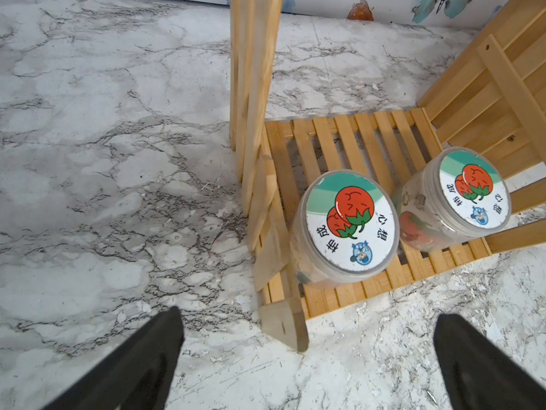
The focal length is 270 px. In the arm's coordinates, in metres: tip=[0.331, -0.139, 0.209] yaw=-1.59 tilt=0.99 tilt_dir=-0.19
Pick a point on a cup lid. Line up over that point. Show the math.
Cup lid: pixel (351, 213)
Spot straight below the gripper: (292, 326)
Offset right in the image ≈ 0.059 m
Offset up in the image ≈ 0.074 m
Image right, in the arm's axes = (cos(yaw), sin(yaw)) = (cos(-1.59), sin(-1.59)) = (-0.019, -1.000)
Image up, in the arm's axes = (-sin(yaw), cos(yaw)) = (1.000, -0.019)
Move = offset right × image right + offset up × image up = 0.059 × (-0.019, -1.000) + 0.074 × (1.000, -0.019) = (0.073, -0.060) m
Goal = tip + move = (0.331, -0.139) + (0.073, -0.060) = (0.404, -0.199) m
Length of the move = √(0.073² + (-0.060)²) = 0.094 m
Already lined up (within 0.02 m)? 0.094 ≥ 0.02, so no
